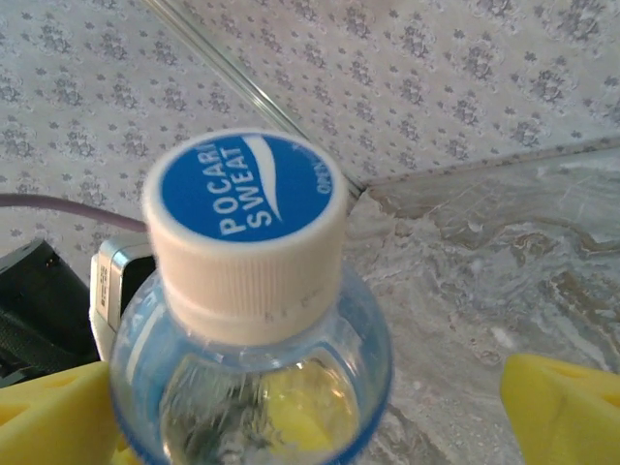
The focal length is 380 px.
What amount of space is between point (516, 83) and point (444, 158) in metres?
0.20

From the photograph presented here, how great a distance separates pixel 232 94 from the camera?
773mm

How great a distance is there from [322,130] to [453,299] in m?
0.46

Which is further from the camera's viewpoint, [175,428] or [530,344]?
[530,344]

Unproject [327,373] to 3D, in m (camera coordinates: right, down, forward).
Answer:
(0.004, 0.031, 0.083)

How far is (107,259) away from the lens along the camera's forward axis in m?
0.16

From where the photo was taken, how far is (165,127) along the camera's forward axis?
708 mm

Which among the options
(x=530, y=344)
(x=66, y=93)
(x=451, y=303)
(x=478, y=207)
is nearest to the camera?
(x=530, y=344)

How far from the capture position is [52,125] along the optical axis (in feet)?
2.02

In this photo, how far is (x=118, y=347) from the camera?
0.09 meters

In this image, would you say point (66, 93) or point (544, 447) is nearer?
point (544, 447)

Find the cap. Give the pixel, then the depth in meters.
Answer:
[244,207], 0.065 meters

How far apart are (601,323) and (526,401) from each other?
346 mm

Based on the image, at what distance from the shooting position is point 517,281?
1.430 ft

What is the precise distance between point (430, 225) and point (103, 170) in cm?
56.7

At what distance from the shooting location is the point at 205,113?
746 mm

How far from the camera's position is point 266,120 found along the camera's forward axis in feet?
2.66

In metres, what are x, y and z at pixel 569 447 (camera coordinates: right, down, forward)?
(0.049, 0.041, 0.071)
